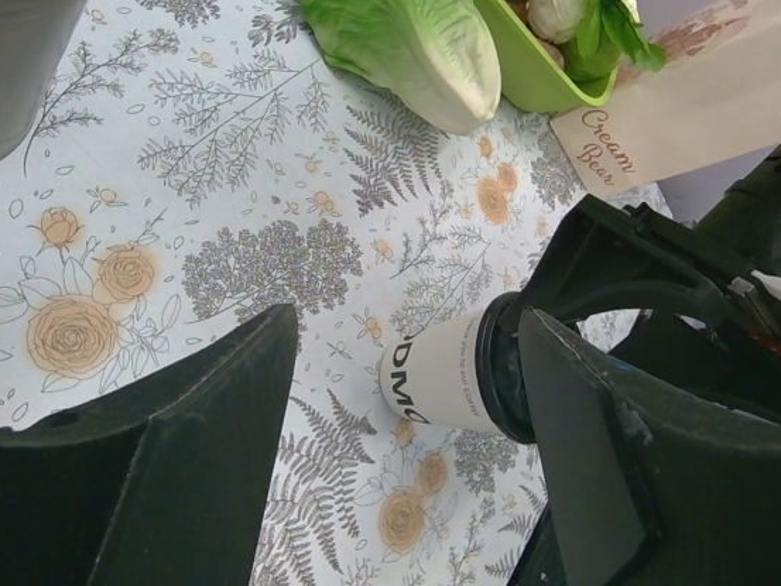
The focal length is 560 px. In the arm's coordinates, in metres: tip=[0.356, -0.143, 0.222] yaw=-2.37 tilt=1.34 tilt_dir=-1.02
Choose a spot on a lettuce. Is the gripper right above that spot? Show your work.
Lettuce: pixel (393, 17)
Going straight down, the gripper lands at: (155, 391)
Gap right in the image ≈ 0.097 m
Gap up in the image ≈ 0.265 m
Image right, in the arm's axes = (cos(yaw), sin(yaw)) = (cos(-2.37), sin(-2.37)) = (-0.717, -0.697)
Image up, in the arm's axes = (-sin(yaw), cos(yaw)) = (0.697, -0.717)
Move = gap right · image right + gap up · image up = 0.097 · (-0.717, -0.697) + 0.265 · (0.697, -0.717) = (0.115, -0.258) m
Goal = tip + move = (0.356, -0.143) + (0.115, -0.258) = (0.471, -0.401) m
Distance to move = √(0.115² + (-0.258)²) = 0.282 m
Lined up (within 0.02 m)? 0.282 ≥ 0.02, so no
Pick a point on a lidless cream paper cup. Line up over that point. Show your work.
Lidless cream paper cup: pixel (428, 373)
Going straight down, the gripper lands at: (155, 391)
Gap right in the image ≈ 0.142 m
Gap up in the image ≈ 0.018 m
Image right, in the arm's axes = (cos(yaw), sin(yaw)) = (cos(-2.37), sin(-2.37)) = (-0.717, -0.697)
Image up, in the arm's axes = (-sin(yaw), cos(yaw)) = (0.697, -0.717)
Move = gap right · image right + gap up · image up = 0.142 · (-0.717, -0.697) + 0.018 · (0.697, -0.717) = (-0.089, -0.112) m
Goal = tip + move = (0.356, -0.143) + (-0.089, -0.112) = (0.267, -0.255) m
Distance to move = √((-0.089)² + (-0.112)²) = 0.143 m
Already lined up (within 0.02 m)? 0.143 ≥ 0.02, so no
